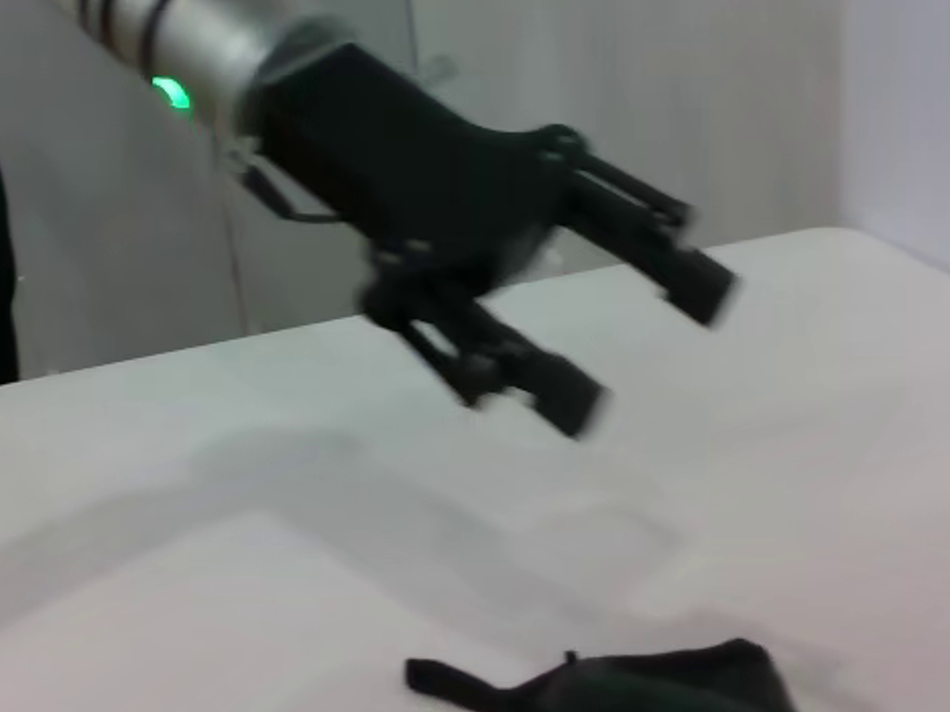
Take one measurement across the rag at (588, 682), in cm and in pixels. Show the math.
Real span ≈ 12.8 cm
Opposite edges: (405, 682), (784, 682)
Apparent span = 784 - 405 = 379 px
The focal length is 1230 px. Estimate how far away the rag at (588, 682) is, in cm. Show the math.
Distance = focal length × real span / apparent span = 1230 × 12.8 / 379 = 41.5 cm
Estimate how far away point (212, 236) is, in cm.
193.3
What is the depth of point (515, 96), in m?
1.646
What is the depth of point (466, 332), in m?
0.377
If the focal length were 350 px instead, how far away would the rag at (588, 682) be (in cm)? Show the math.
Distance = focal length × real span / apparent span = 350 × 12.8 / 379 = 11.8 cm
